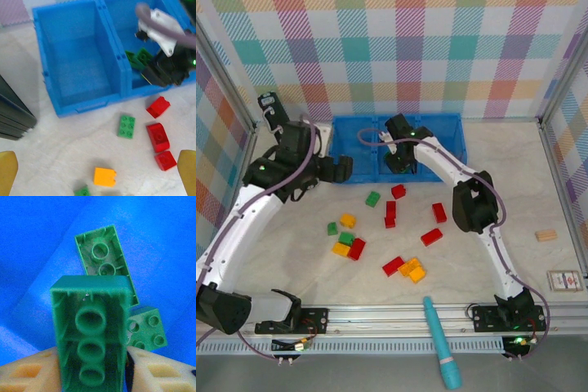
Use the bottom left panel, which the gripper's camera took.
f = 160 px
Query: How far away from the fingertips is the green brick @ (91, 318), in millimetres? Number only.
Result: 32
